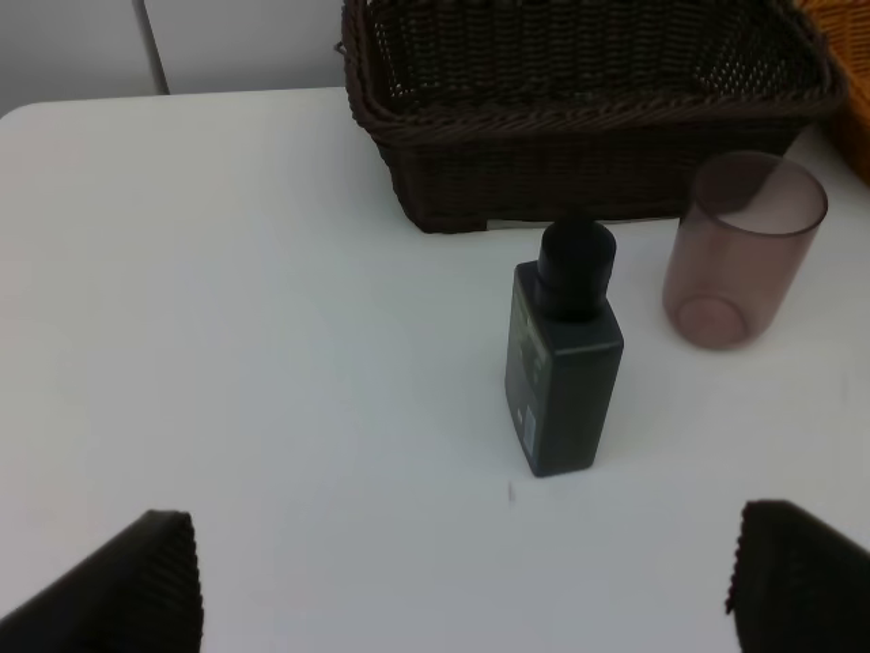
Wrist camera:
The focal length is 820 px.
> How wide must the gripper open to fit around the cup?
64 mm
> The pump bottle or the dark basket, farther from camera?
the dark basket
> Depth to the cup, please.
420 mm
